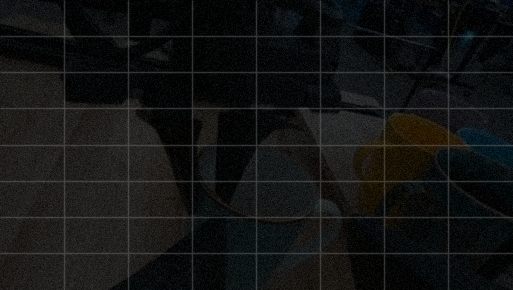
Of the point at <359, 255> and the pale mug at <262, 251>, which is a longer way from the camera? the pale mug at <262, 251>
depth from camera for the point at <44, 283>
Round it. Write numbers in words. twenty-eight centimetres
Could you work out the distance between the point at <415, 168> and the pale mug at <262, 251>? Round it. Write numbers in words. eighteen centimetres
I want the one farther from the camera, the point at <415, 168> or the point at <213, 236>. the point at <415, 168>
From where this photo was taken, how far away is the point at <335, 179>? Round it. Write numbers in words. forty-five centimetres
